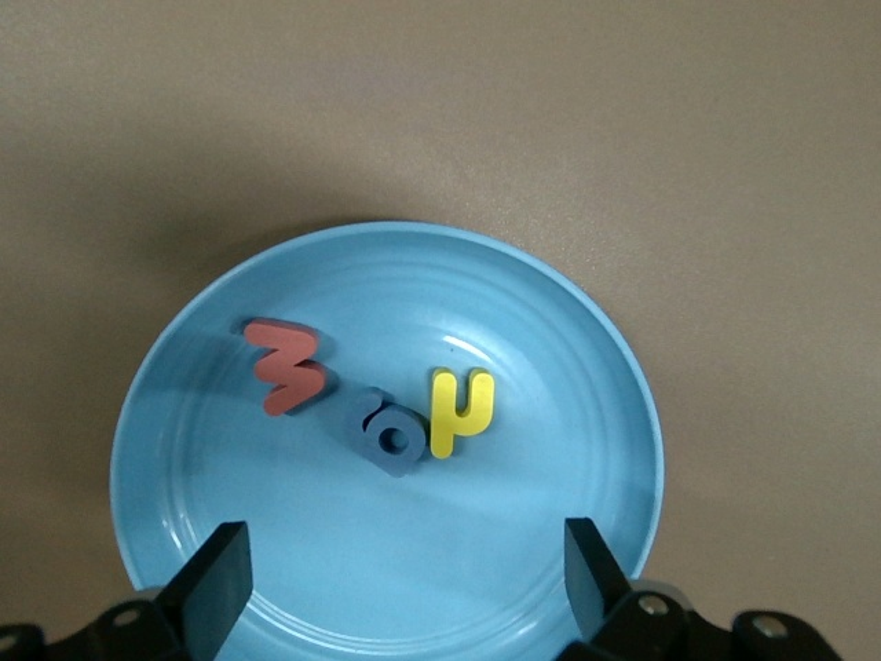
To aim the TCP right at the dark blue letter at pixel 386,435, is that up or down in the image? I'd say up.
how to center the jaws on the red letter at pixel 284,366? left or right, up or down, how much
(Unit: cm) Jog 4.6 centimeters to the left and 4.4 centimeters up.
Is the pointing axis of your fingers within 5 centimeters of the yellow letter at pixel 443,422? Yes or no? yes
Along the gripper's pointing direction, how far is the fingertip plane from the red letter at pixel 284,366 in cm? Roughly 3.2 centimeters ahead of the tips.
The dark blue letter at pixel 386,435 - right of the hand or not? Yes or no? no
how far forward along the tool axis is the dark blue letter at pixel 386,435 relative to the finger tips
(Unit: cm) I'd say 4.1 centimeters.
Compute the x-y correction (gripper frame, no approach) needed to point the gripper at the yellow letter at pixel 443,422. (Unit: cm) The sideways and vertical offset from the gripper's axis to the yellow letter at pixel 443,422 is 1.1 centimeters to the right and 2.3 centimeters up.
